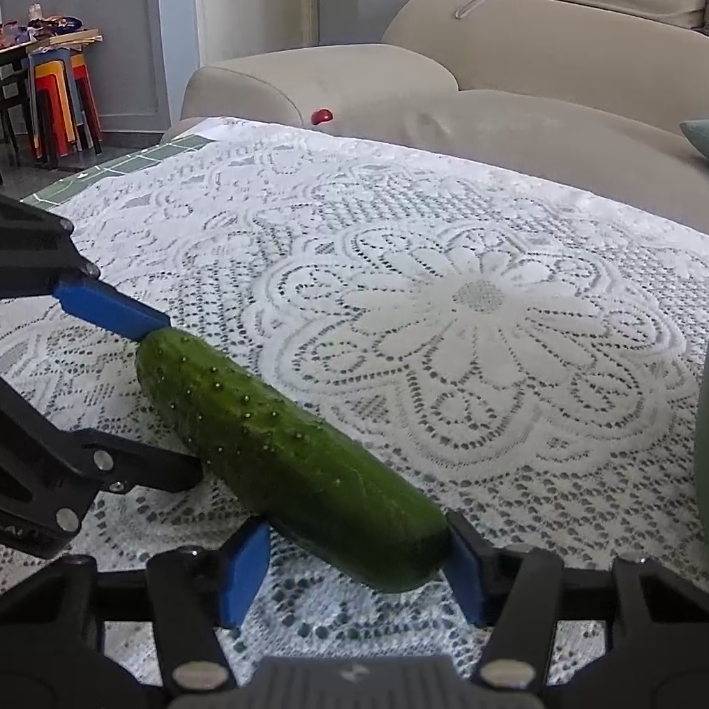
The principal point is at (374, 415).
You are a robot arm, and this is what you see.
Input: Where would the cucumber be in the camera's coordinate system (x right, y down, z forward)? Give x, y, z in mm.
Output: [-19, 16, 137]
